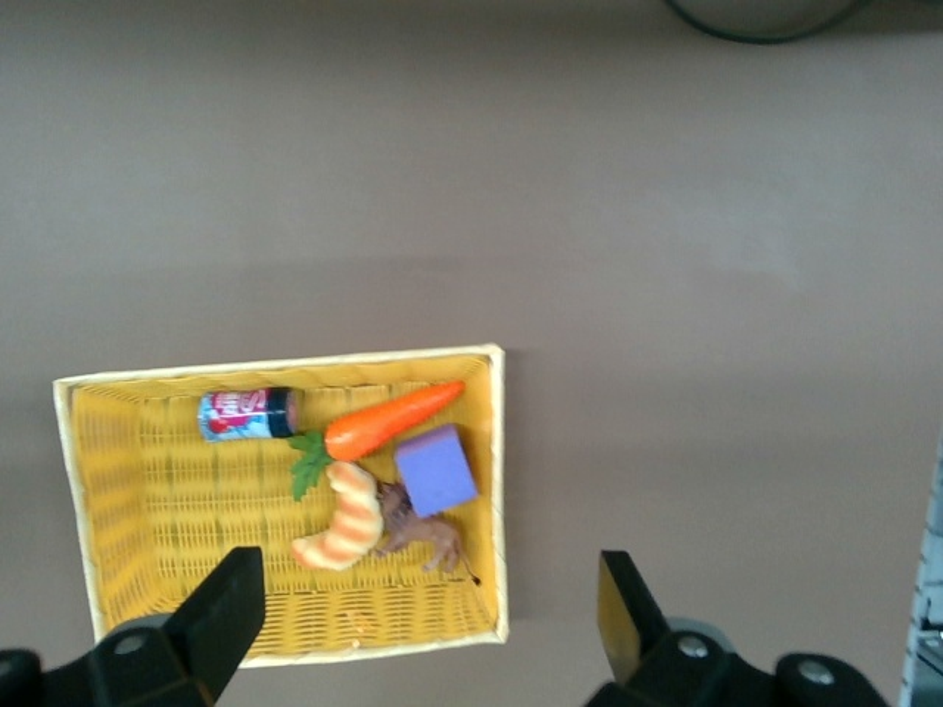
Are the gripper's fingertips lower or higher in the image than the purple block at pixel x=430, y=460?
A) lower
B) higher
A
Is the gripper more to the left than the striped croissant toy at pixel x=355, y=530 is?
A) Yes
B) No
B
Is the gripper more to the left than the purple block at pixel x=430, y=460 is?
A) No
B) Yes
A
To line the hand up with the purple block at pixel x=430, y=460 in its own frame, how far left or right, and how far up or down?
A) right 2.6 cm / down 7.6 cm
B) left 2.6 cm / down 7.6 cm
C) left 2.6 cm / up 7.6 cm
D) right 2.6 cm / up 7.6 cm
B
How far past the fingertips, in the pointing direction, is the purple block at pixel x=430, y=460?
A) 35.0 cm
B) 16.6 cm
A
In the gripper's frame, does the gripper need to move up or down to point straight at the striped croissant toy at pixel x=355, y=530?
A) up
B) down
B
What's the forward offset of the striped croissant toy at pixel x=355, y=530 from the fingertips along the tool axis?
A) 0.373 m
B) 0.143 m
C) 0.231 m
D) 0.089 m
A
